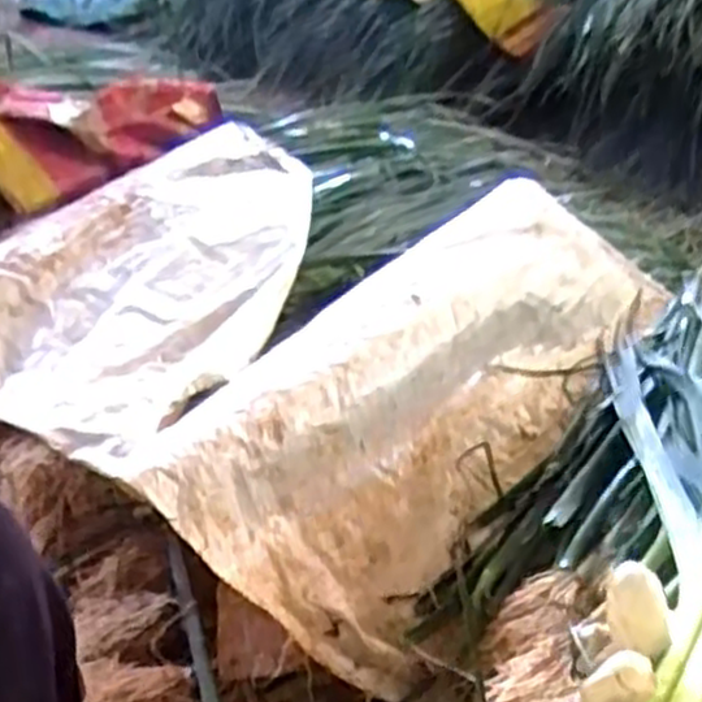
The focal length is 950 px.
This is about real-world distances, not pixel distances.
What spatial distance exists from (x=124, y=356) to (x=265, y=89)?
143.3 centimetres

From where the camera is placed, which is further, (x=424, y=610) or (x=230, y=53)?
(x=230, y=53)

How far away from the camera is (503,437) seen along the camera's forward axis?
77.7 centimetres

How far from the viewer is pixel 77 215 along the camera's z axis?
1013 mm

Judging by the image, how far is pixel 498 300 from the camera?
84.0 cm

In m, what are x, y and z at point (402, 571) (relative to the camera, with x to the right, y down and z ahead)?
(0.037, 0.158, 0.674)

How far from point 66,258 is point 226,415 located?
37.9cm

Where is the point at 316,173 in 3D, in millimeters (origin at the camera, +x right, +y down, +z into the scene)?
(-38, -199, 1103)

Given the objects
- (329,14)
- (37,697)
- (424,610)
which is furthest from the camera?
(329,14)

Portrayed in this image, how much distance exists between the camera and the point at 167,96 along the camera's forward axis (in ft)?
3.948

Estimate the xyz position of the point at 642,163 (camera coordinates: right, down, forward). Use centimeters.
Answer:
(52.9, -33.9, 173.2)

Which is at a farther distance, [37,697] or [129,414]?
[129,414]

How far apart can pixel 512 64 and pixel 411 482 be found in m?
1.434

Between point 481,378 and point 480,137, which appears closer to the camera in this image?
point 481,378

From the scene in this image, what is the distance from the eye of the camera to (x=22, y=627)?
369 millimetres

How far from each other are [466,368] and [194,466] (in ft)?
0.923

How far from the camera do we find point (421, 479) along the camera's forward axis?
2.394 feet

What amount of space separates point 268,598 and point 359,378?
0.180 meters

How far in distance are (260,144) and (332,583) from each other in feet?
2.059

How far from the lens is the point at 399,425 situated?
73.6 centimetres

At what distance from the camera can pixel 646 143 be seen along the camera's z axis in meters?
1.730

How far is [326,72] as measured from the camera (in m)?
2.101

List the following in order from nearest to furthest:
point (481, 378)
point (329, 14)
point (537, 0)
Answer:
point (481, 378)
point (537, 0)
point (329, 14)
